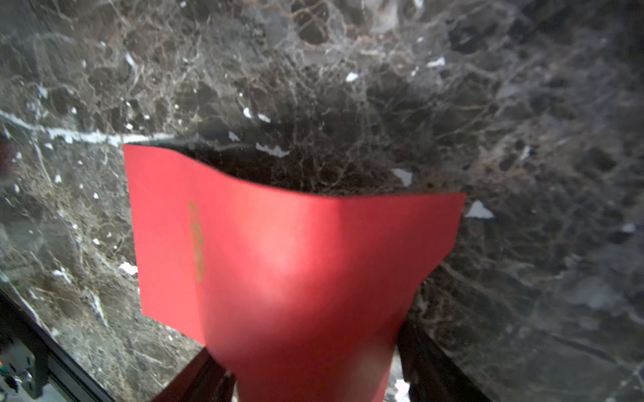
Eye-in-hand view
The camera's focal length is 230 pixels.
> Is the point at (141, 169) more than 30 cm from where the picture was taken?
No.
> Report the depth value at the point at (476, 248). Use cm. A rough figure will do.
Around 8 cm.
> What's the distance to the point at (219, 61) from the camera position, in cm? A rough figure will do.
Around 11 cm.
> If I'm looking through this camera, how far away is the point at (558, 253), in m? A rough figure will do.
Around 0.07 m.
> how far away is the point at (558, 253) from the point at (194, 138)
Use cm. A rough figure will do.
Around 16 cm.
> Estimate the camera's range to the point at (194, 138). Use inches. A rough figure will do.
Around 5 in.
